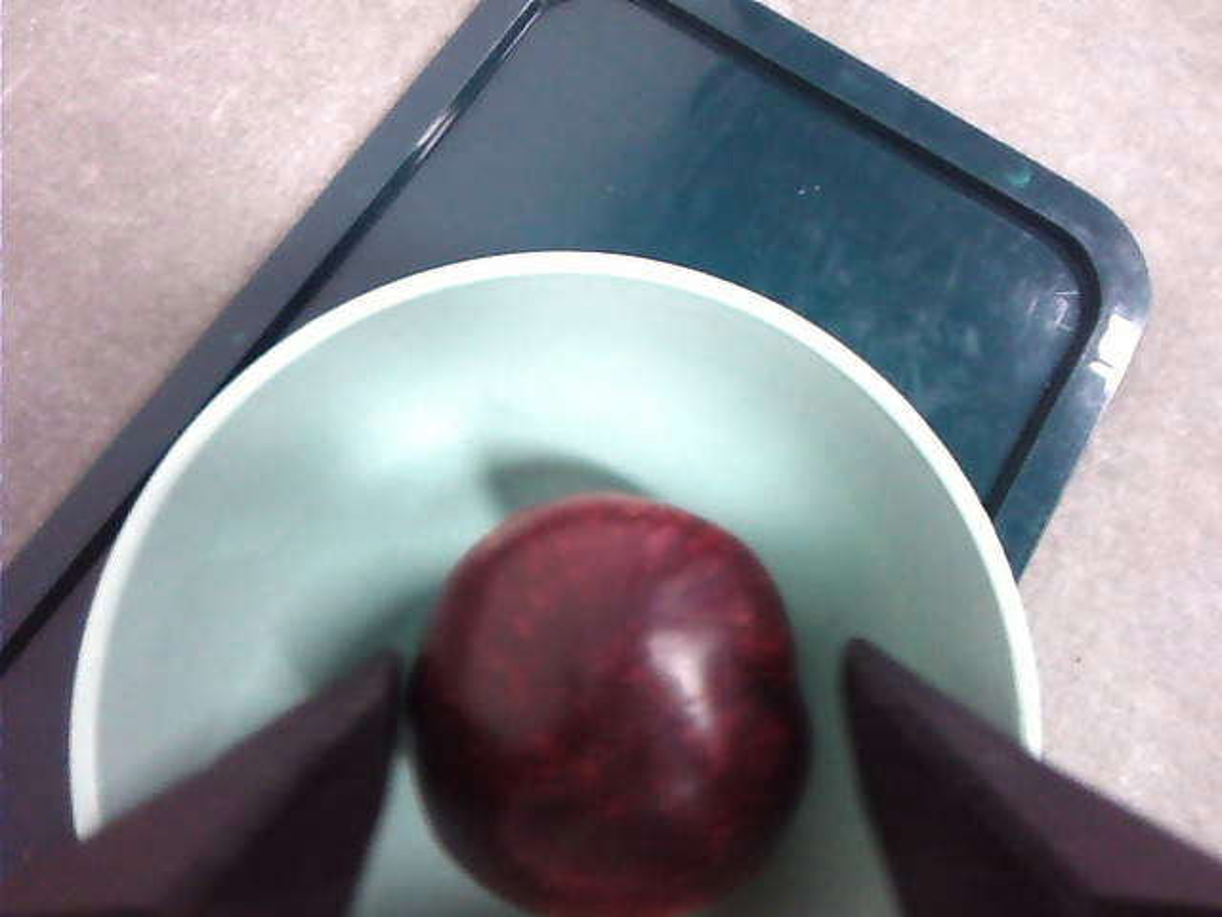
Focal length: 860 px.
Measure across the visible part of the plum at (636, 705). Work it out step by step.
Actual size ≈ 5.2 cm
Edge pixels: (409, 705), (802, 705)
Size in pixels = 802 - 409 = 393 px
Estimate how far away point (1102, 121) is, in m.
0.208
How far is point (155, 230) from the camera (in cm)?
18.7
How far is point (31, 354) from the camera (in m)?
0.179
